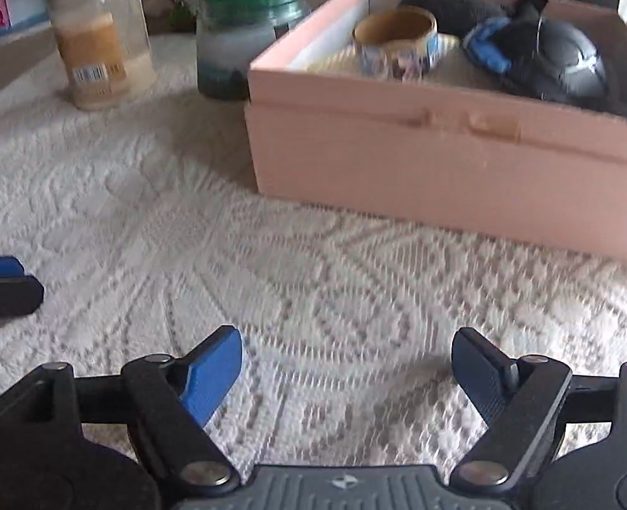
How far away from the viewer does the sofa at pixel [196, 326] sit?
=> no sofa in view
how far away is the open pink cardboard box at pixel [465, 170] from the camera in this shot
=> 18.2 cm
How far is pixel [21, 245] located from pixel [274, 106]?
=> 16.0 cm
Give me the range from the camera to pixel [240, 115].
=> 29.6 cm
